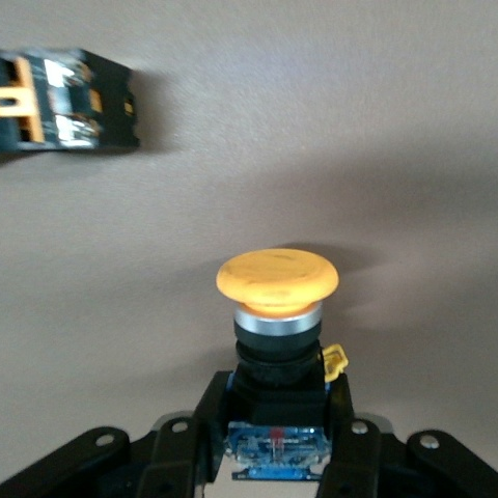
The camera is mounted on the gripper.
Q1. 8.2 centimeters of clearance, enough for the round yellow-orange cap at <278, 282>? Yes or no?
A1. Yes

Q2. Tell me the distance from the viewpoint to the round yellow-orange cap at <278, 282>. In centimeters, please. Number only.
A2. 11.7

